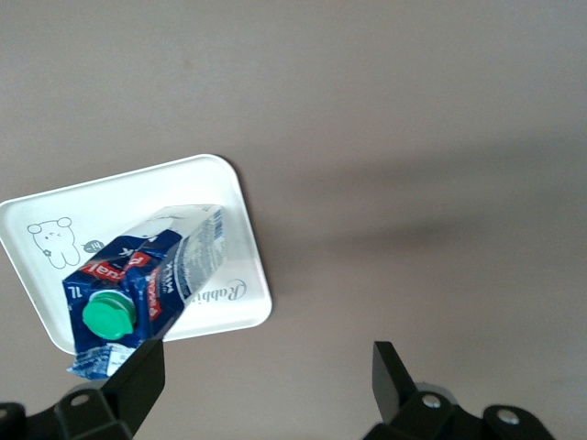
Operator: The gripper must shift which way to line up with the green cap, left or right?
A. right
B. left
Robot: B.
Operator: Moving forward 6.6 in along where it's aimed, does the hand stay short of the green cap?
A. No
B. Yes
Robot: A.
